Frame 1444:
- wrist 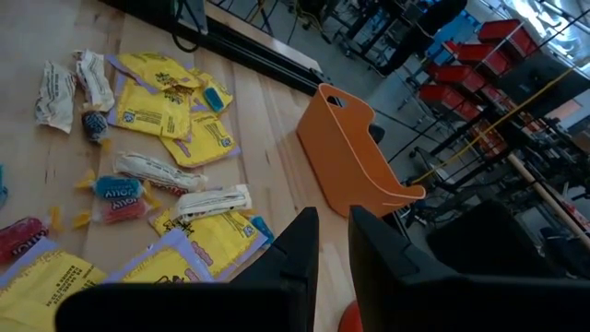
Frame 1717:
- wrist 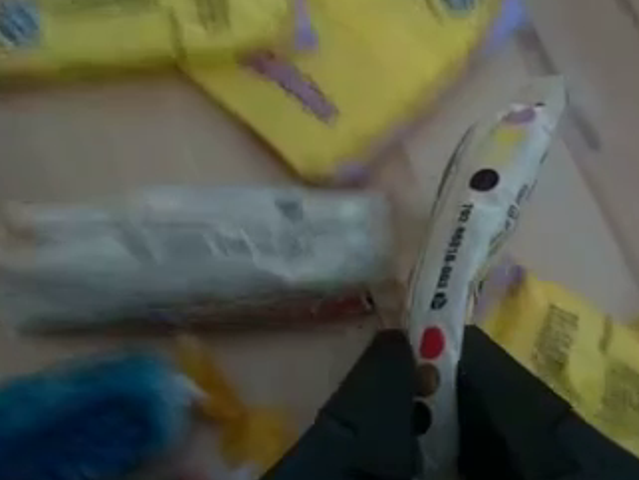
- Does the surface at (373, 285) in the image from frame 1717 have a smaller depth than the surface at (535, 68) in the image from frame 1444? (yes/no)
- yes
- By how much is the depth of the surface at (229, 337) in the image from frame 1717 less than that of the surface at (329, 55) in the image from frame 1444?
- 12.7 ft
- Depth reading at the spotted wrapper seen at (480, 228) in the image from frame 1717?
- 0.3 ft
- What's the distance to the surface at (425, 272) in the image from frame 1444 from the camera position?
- 0.2 ft
